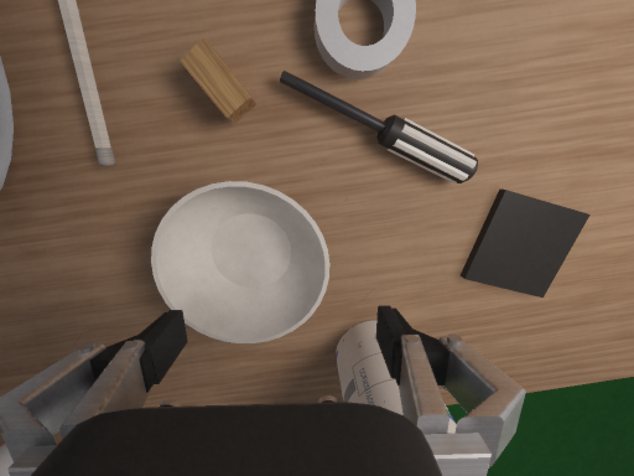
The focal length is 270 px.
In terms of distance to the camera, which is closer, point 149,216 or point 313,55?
point 313,55

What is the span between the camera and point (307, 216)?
0.552 feet

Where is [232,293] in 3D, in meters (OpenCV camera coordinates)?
(-0.067, 0.044, 0.213)

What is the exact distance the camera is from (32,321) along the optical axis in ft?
0.725

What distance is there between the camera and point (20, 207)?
194mm

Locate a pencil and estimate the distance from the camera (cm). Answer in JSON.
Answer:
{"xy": [87, 81], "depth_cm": 16.6}

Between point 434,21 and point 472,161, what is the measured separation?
0.304 feet

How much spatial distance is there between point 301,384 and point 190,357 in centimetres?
10.4

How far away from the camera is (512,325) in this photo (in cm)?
24.7

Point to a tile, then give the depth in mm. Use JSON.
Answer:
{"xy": [523, 243], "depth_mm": 216}

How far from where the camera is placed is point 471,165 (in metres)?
0.180

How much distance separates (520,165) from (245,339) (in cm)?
24.1

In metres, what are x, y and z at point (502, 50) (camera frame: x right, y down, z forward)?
(0.123, -0.125, 0.180)

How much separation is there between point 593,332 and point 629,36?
0.793 ft

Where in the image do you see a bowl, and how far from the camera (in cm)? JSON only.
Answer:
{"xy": [240, 262], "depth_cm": 21.1}

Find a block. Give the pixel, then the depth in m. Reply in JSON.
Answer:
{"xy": [218, 81], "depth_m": 0.155}

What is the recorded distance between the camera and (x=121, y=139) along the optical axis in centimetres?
18.4

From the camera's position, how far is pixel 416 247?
21.9 cm

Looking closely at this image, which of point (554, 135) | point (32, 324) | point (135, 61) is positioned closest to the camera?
point (135, 61)

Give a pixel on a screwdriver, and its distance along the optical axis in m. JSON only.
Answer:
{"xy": [400, 135], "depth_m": 0.173}

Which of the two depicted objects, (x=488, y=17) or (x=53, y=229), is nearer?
(x=488, y=17)

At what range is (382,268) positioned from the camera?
0.732 ft
